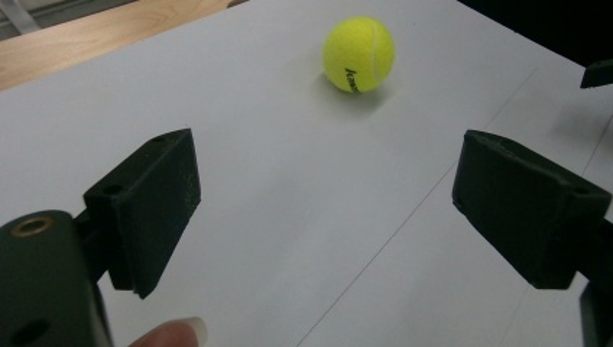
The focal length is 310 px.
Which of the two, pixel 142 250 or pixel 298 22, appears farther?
pixel 298 22

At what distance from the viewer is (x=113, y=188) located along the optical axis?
68 millimetres

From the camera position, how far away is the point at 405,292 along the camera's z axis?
8.17 inches

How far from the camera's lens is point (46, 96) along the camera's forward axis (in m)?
0.257

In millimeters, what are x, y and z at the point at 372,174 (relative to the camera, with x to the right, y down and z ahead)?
(54, 0, 258)

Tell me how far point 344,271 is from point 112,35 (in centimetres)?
35.0

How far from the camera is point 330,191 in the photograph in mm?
242

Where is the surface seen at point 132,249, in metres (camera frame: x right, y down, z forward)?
(-0.038, 0.017, 0.069)

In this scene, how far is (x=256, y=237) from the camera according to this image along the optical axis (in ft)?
0.699

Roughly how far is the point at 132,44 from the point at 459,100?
1.104ft

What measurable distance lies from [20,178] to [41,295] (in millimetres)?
228

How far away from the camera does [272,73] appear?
310mm

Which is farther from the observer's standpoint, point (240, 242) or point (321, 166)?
point (321, 166)

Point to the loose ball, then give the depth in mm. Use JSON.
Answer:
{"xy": [357, 55], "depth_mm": 263}

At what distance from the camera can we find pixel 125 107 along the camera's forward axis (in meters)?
0.261

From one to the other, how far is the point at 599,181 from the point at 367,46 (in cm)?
25.1

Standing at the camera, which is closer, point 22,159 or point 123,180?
point 123,180

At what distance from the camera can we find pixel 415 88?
329 mm
